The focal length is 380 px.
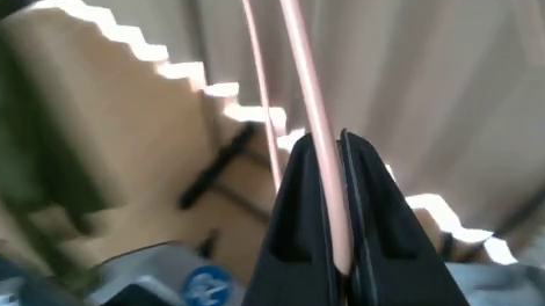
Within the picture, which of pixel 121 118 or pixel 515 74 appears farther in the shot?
pixel 121 118

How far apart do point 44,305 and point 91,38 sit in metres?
1.312

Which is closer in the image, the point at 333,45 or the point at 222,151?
the point at 333,45

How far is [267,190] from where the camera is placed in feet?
3.766

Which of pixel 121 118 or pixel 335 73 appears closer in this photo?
pixel 335 73

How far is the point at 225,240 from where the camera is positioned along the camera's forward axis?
3.564ft

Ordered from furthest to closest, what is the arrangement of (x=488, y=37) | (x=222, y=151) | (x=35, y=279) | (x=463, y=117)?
(x=222, y=151)
(x=463, y=117)
(x=488, y=37)
(x=35, y=279)

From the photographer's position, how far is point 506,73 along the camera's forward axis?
2.308 ft

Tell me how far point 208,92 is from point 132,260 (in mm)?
657

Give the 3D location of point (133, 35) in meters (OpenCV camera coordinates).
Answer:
(-0.484, -0.414, 1.372)

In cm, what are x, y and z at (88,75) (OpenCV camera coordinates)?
(-65.4, -27.6, 140.5)

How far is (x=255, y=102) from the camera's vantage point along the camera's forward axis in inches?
50.23

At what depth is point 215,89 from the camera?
1.312 m

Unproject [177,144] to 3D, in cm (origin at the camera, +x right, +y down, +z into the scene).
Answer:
(-30.2, -2.8, 124.7)

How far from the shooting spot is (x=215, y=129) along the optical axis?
1254 mm

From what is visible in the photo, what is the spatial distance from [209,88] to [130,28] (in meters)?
0.347

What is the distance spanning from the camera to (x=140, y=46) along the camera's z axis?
4.638ft

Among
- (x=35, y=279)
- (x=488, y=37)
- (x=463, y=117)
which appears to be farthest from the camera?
(x=463, y=117)

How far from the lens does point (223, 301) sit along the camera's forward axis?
0.765 meters

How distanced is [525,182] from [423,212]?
0.311 m

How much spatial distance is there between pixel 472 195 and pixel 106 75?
1.281 meters

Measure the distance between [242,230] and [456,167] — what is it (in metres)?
0.620

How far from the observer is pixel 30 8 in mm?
1580
